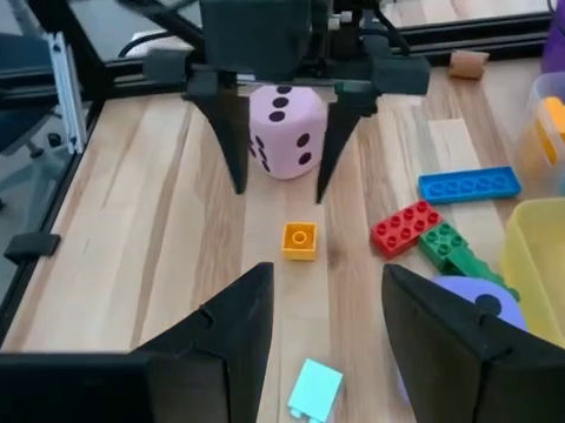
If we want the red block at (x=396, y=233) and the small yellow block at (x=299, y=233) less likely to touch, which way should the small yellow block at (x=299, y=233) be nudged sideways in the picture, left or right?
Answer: left
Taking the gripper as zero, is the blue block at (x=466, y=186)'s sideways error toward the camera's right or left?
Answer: right
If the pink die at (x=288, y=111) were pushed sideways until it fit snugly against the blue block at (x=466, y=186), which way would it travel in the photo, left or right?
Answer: right
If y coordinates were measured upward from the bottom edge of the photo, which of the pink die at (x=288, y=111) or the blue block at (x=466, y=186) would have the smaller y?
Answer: the blue block
